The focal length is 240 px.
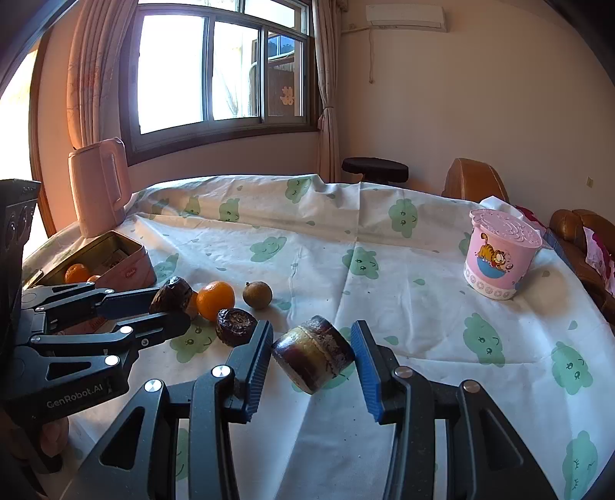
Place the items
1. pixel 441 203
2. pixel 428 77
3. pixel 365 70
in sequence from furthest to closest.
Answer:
pixel 365 70 > pixel 428 77 > pixel 441 203

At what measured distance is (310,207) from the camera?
35.2cm

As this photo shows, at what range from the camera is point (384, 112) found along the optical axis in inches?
75.32

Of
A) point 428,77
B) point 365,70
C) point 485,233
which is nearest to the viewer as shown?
point 485,233

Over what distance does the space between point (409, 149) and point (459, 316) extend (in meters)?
2.28

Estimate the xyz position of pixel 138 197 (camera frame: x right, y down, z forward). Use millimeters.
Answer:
(-427, -169, 456)

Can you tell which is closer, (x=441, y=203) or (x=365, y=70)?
(x=441, y=203)

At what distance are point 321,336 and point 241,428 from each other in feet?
0.30

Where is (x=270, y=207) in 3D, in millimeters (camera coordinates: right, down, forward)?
(-63, -92, 369)

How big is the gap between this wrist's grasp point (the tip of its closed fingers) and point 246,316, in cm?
7.8

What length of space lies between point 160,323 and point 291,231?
253 mm

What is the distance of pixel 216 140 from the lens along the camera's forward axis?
1.29 meters

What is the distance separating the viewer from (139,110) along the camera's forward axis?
842 mm

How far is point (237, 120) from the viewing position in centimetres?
142.5

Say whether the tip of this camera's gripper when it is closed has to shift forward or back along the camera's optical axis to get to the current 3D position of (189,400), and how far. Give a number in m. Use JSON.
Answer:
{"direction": "back", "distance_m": 0.065}

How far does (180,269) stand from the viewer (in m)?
0.27

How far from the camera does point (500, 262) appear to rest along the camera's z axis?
197 mm

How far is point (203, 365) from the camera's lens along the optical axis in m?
0.16

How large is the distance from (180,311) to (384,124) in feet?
8.13

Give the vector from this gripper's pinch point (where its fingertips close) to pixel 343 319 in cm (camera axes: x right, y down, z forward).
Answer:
(2.8, 1.1, 7.3)

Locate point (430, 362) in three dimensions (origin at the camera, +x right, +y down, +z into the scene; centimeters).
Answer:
(9.8, 7.9, 16.2)

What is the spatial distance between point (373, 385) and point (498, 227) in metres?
0.24

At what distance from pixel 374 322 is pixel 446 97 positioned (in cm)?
238.0

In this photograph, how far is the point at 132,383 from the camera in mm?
135

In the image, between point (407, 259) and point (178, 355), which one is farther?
point (407, 259)

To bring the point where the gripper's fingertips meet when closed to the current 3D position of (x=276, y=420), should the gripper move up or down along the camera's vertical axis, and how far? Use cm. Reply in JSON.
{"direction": "down", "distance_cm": 6.5}
